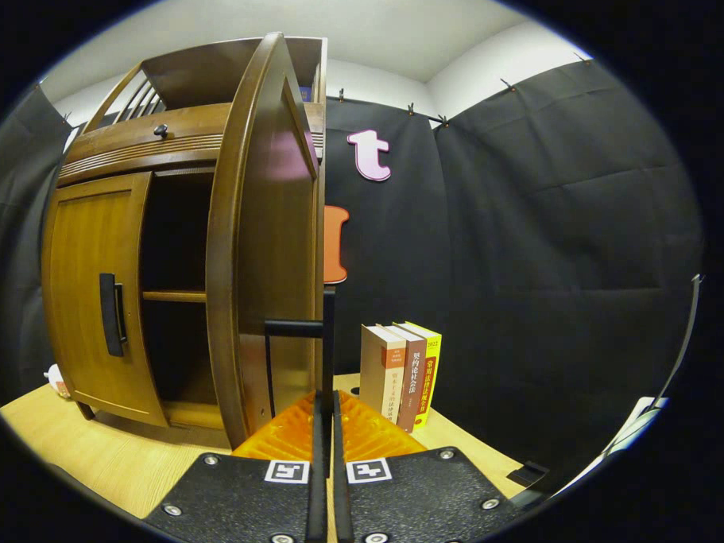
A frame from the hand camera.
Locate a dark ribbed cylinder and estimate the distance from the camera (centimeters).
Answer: No dark ribbed cylinder in view
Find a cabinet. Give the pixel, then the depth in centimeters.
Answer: (131, 147), 14.6 centimeters
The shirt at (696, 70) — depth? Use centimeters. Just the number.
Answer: Not in frame
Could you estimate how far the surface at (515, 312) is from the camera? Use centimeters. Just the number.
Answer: 49.3
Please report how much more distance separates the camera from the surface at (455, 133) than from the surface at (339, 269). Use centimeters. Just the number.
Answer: 12.5
